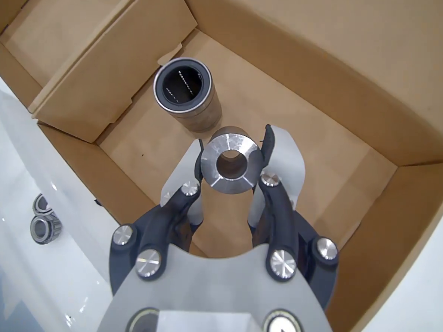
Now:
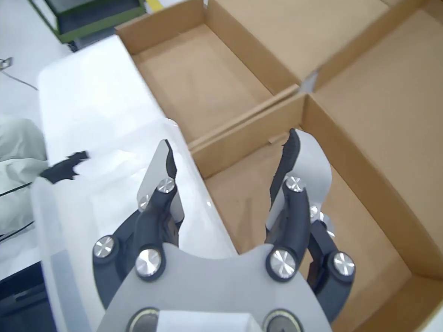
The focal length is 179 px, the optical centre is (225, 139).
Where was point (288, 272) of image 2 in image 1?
on the gripper
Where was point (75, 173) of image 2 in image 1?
out of view
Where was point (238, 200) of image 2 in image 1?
[144, 152]
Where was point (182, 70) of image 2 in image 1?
[48, 25]
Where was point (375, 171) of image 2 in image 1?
[290, 35]
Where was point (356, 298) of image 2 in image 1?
[324, 220]
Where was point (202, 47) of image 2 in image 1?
out of view
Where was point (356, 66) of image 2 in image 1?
out of view
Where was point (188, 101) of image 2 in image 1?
[61, 58]
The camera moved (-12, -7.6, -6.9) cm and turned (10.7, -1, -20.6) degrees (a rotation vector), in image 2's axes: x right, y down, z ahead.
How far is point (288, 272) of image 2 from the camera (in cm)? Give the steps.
Match in image 1: it moves with the camera, so can't triangulate
Depth by eye ≈ 5.2 cm
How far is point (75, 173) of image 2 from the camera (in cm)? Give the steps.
Match in image 1: out of view, so can't triangulate
Depth by eye ≈ 23.2 cm
